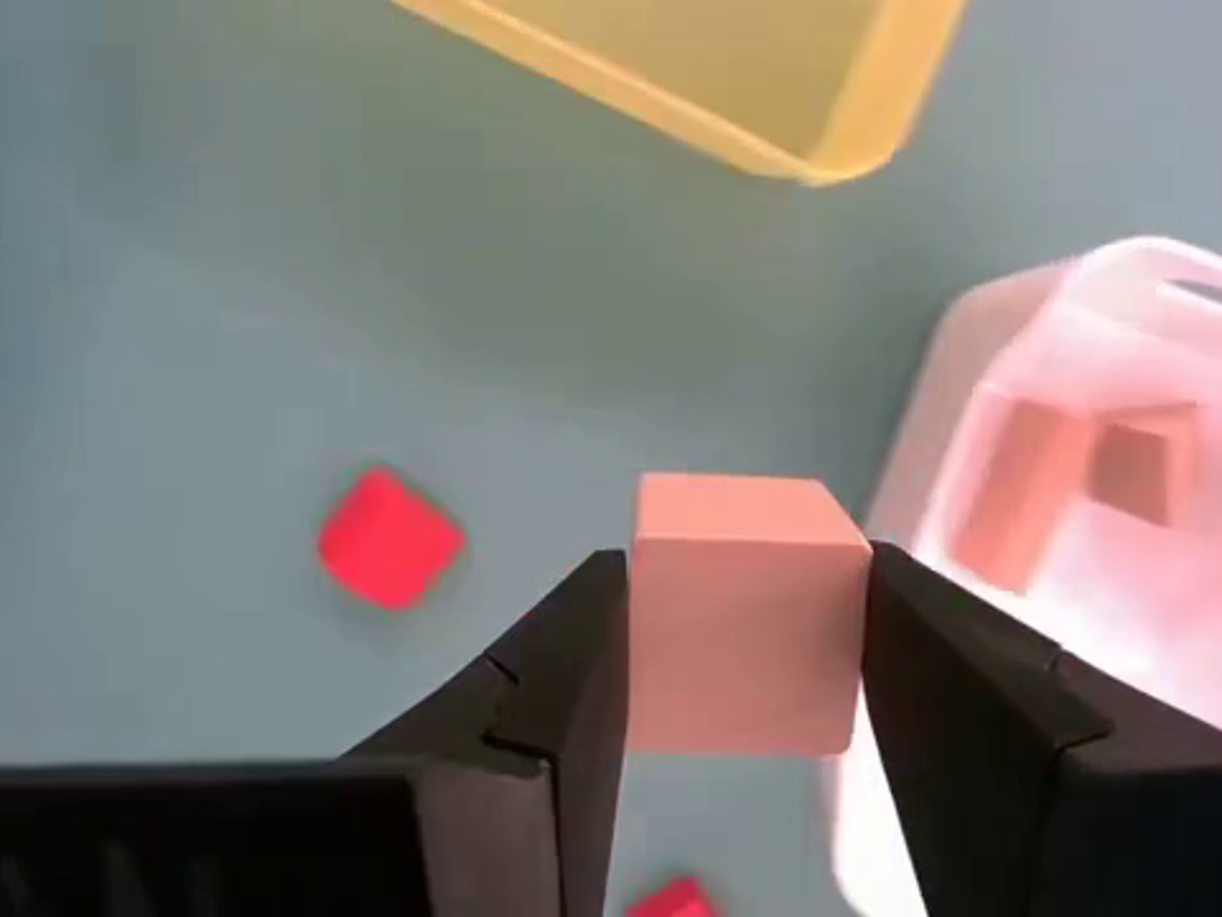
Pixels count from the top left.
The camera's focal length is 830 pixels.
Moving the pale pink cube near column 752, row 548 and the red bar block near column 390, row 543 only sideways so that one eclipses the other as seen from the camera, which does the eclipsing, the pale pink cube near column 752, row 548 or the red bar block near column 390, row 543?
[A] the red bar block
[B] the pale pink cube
B
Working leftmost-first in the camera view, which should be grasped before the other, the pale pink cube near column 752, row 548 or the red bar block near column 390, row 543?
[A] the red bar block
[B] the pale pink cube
A
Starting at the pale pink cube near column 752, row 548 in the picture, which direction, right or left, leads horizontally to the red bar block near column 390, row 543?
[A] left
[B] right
A
